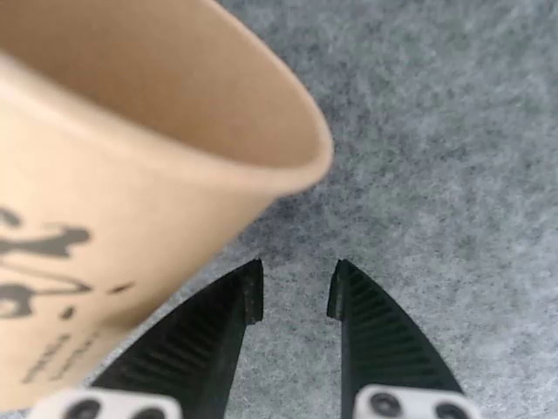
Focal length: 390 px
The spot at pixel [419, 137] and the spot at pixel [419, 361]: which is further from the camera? In terms of distance to the camera, between the spot at pixel [419, 137] and the spot at pixel [419, 361] the larger belongs to the spot at pixel [419, 137].
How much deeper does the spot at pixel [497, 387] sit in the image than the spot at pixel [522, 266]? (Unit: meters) Along the optical axis, the spot at pixel [497, 387] is offset behind the spot at pixel [522, 266] by 0.020 meters.
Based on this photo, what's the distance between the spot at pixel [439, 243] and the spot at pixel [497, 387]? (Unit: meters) The spot at pixel [439, 243] and the spot at pixel [497, 387] sit about 0.067 meters from each other.
